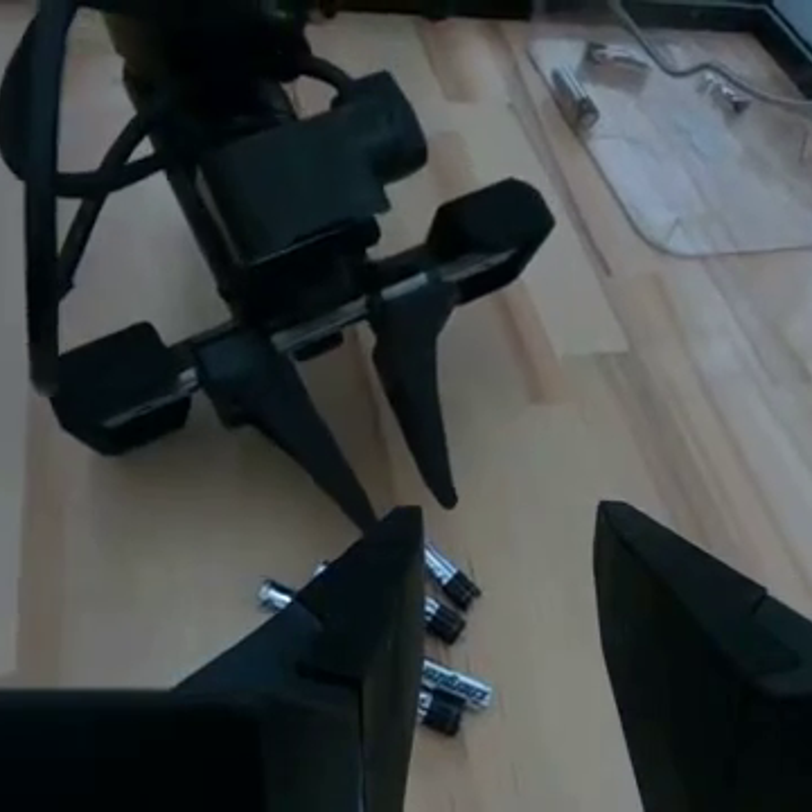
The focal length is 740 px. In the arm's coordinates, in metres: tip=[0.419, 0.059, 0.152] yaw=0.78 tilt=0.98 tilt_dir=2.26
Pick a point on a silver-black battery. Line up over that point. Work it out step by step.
Silver-black battery: at (461, 589)
Spot straight below the gripper: (386, 748)
Offset right in the image ≈ 0.024 m
Offset up in the image ≈ 0.055 m
Image right, in the arm's axes = (cos(yaw), sin(yaw)) = (cos(0.78), sin(0.78)) = (0.711, 0.703)
Image up, in the arm's axes = (-sin(yaw), cos(yaw)) = (-0.703, 0.711)
Move = offset right × image right + offset up × image up = 0.024 × (0.711, 0.703) + 0.055 × (-0.703, 0.711) = (-0.022, 0.056) m
New position = tip + move = (0.419, 0.059) + (-0.022, 0.056) = (0.397, 0.115) m
Distance to move = √((-0.022)² + 0.056²) = 0.060 m
Lined up to begin with (within 0.02 m)? 0.060 ≥ 0.02, so no
